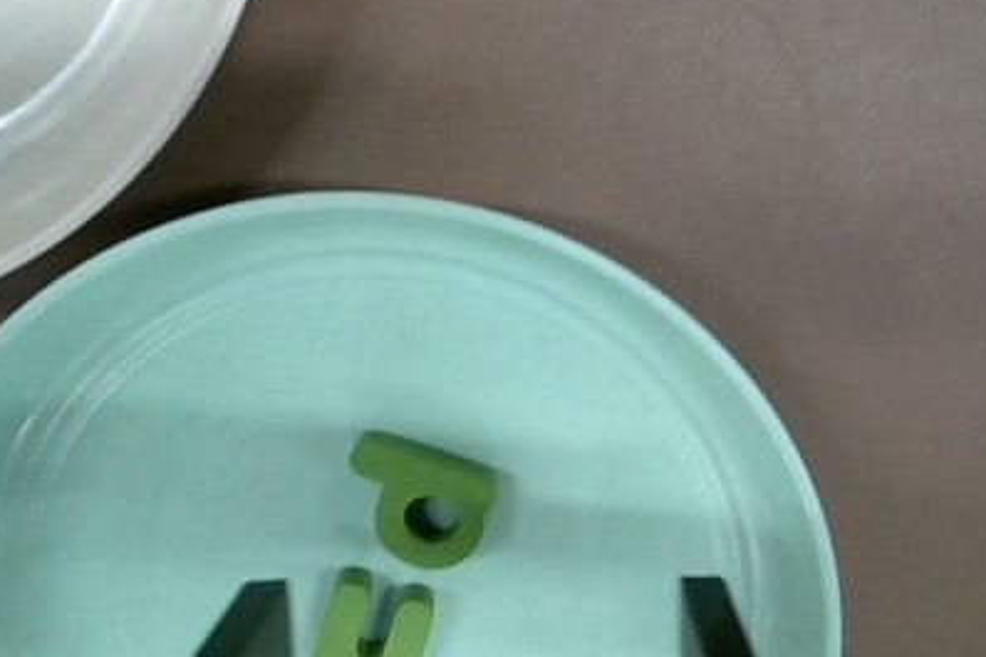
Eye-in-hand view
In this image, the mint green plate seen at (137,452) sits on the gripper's left.
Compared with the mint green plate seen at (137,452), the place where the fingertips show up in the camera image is lower.
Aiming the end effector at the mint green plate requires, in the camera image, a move up.
